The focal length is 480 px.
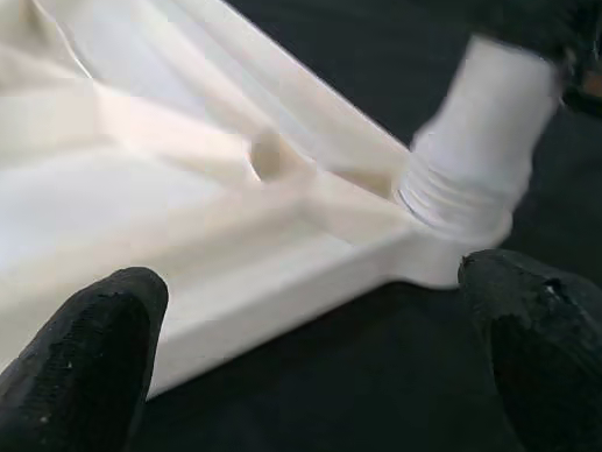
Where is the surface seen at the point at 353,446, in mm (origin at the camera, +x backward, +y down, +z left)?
(-188, 87, -21)

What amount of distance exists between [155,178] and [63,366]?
0.18 meters

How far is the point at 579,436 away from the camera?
0.217ft

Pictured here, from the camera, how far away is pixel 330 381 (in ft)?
0.67

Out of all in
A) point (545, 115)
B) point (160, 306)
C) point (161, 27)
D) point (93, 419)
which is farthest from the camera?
point (161, 27)

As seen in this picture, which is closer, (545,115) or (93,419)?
(93,419)

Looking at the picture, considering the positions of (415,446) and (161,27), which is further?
(161,27)

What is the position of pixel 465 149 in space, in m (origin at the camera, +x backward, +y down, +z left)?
(-0.200, -0.032, -0.068)

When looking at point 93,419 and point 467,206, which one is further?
point 467,206

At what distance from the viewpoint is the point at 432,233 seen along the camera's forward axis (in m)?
0.22

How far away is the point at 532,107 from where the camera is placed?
0.593 feet

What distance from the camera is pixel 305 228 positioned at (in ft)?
0.76

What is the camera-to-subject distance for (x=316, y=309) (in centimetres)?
21.9

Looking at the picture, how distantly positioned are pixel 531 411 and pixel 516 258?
2.8 centimetres

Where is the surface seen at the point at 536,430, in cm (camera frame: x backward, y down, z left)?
(-7.5, 3.2, -3.6)

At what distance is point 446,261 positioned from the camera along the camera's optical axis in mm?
228

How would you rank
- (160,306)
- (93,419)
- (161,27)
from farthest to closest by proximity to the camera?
(161,27), (160,306), (93,419)

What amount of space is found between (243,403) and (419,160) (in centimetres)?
12.8

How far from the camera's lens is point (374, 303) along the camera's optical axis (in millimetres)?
234

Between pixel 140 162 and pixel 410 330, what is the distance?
16.0 cm

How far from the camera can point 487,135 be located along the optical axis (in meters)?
0.19

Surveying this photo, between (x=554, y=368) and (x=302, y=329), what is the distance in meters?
0.15

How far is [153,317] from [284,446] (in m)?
0.12
